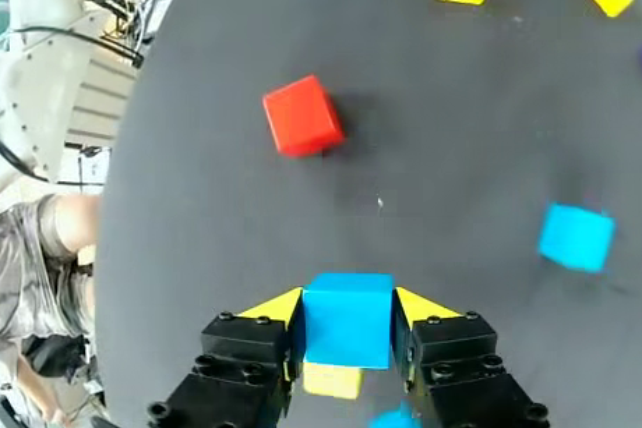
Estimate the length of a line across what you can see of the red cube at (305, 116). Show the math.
Real span ≈ 3.1 cm
Edges: (271, 131), (332, 106)
Span in pixels = √((332 − 271)² + (131 − 106)²) = 66 px
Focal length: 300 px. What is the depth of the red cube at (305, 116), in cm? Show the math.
Distance = focal length × real span ÷ span in pixels = 300 × 3.1 ÷ 66 = 14.1 cm
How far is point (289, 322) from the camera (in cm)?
7.6
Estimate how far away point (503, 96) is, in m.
0.15
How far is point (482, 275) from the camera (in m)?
0.15
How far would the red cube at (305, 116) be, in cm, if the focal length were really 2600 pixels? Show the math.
Distance = focal length × real span ÷ span in pixels = 2600 × 3.1 ÷ 66 = 122.1 cm
